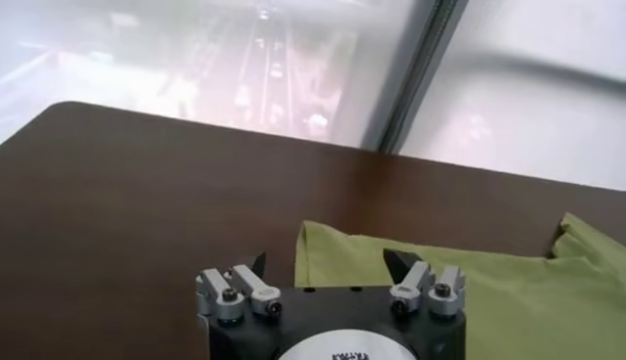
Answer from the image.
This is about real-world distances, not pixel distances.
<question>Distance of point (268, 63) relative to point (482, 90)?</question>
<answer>around 44.7 centimeters</answer>
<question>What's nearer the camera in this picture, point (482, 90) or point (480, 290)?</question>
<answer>point (480, 290)</answer>
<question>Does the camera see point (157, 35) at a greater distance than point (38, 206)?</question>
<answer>yes</answer>
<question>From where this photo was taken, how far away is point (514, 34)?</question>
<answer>around 60.2 centimeters</answer>
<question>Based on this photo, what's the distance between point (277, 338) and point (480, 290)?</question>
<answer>around 29.4 centimeters</answer>
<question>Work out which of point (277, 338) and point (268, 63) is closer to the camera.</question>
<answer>point (277, 338)</answer>
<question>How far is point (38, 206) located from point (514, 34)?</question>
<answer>around 77.0 centimeters</answer>
